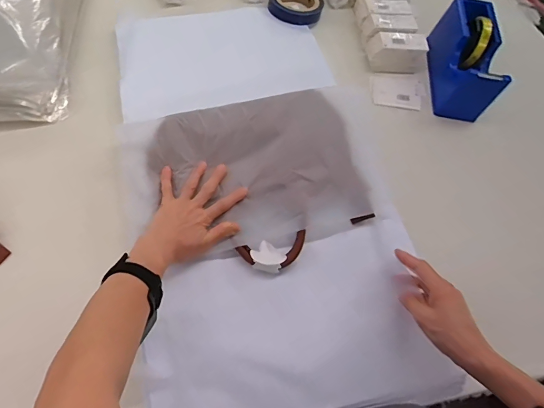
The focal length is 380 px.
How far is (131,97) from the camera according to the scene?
832 millimetres

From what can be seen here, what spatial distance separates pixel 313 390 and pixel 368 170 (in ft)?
1.035

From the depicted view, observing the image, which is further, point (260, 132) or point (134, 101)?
point (134, 101)

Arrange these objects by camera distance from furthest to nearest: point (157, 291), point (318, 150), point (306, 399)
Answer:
point (318, 150) > point (306, 399) > point (157, 291)

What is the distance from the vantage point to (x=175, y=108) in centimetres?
87.3

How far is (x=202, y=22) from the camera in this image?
793mm

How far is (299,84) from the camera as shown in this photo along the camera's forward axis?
808 millimetres

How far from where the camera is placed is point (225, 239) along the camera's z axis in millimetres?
521

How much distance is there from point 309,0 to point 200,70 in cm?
28.4

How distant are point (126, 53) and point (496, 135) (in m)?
0.751

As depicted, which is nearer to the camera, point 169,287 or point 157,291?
point 157,291

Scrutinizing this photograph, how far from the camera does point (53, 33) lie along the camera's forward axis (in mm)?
643

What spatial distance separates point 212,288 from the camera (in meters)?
0.514

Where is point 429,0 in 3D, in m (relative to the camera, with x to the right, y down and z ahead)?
(0.465, -0.611, 1.162)

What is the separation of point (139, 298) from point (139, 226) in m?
0.174

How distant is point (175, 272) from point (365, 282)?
0.259 m

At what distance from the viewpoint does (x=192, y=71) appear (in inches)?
33.28

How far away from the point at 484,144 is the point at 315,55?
0.349m

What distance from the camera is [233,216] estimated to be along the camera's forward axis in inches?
21.21

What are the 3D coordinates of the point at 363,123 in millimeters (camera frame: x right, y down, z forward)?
(174, -159, 761)

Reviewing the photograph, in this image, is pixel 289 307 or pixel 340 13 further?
pixel 340 13

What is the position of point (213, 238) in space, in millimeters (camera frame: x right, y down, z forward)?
(-80, 46, 511)

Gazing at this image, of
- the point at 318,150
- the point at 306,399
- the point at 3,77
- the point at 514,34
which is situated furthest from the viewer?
the point at 514,34
